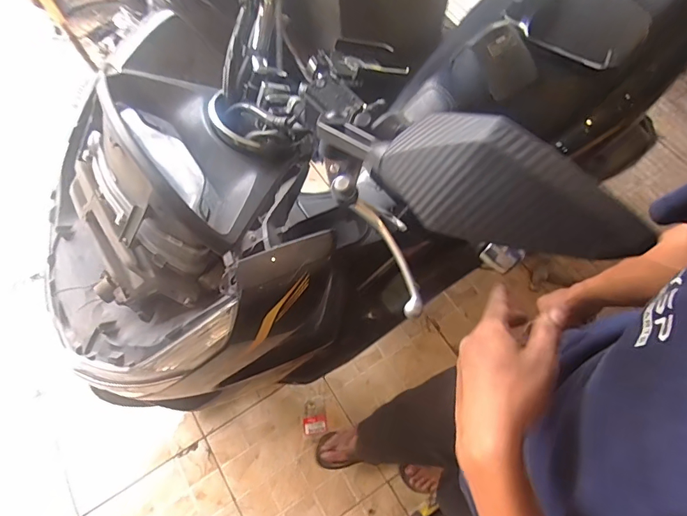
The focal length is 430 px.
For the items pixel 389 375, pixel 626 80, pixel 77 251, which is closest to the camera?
pixel 77 251

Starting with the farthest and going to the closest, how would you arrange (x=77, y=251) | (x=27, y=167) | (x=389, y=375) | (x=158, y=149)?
(x=27, y=167) > (x=389, y=375) > (x=77, y=251) > (x=158, y=149)

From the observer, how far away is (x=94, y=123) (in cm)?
57.2

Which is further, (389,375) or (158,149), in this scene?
(389,375)

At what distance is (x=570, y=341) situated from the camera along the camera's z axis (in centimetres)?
44.8

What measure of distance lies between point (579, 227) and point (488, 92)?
79.2 centimetres

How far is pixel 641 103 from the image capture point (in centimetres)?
100.0

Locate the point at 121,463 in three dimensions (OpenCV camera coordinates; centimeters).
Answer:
(-68.9, 63.7, 133.8)

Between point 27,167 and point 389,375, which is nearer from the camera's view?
point 389,375

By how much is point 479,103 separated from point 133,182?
2.338 feet

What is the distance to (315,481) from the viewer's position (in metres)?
1.283

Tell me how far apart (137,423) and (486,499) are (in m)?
1.363

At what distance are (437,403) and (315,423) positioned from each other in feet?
1.725

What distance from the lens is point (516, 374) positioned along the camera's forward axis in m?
0.324

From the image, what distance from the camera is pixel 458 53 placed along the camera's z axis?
2.749 feet

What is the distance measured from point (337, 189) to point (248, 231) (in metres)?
0.159

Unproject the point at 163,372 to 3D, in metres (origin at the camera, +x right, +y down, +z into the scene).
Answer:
(-0.254, 0.161, 0.606)

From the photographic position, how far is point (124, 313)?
0.651m

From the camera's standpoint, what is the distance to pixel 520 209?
23.0 cm

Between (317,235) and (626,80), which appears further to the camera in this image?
(626,80)

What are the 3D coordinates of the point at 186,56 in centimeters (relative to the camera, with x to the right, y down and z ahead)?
(-23.9, -30.7, 65.7)

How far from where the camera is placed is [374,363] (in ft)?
4.683

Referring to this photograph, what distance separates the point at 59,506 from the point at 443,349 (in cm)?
128.7
